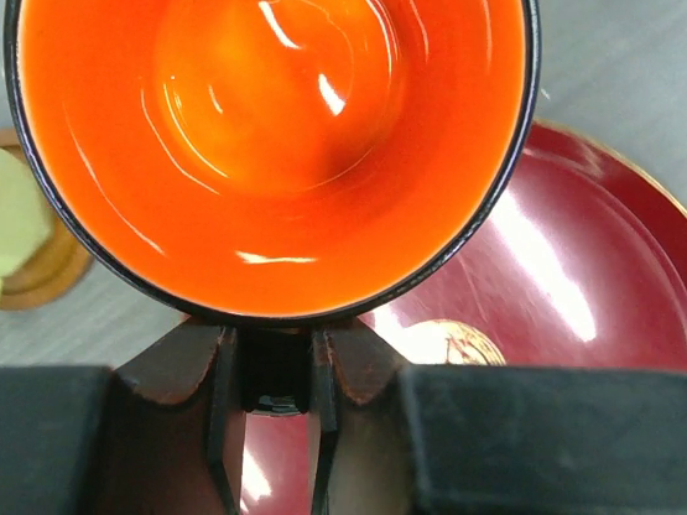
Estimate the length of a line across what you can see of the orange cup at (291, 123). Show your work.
Actual size ≈ 8.8 cm
Edge pixels: (16, 123), (529, 123)
Size in the image = 529 - 16 = 513 px
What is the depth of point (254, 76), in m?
0.13
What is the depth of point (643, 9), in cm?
30.2
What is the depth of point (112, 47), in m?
0.11
